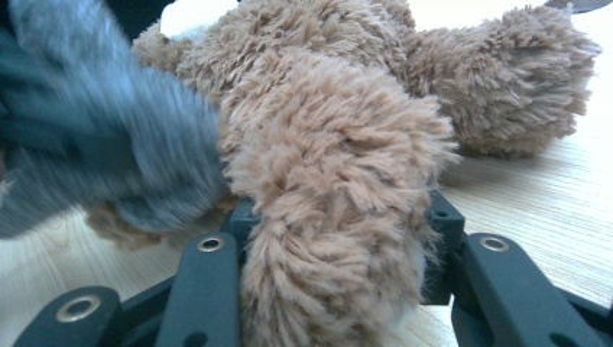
Query: With the point at <402, 223> as zero, what's the depth of the point at <509, 32> (centimeters)? Use a full sentence.
Result: How much farther the point at <509, 32> is than the point at <402, 223> from the camera: 7.4 centimetres.
Query: Tell me which of the point at <440, 52> and the point at <380, 245> sits nearer to the lens. Use a full sentence.
Result: Looking at the point at <440, 52> and the point at <380, 245>, the camera sits closer to the point at <380, 245>.
Query: Depth comparison between the point at <401, 300> and the point at <169, 130>: which is farther? Use a full sentence.
Result: Of the point at <401, 300> and the point at <169, 130>, the one farther from the camera is the point at <169, 130>.
Query: Where along the depth axis is the point at <305, 140>, counting from the camera (centimeters)? Use a full sentence.
Result: The photo places the point at <305, 140> at a depth of 7.9 centimetres.
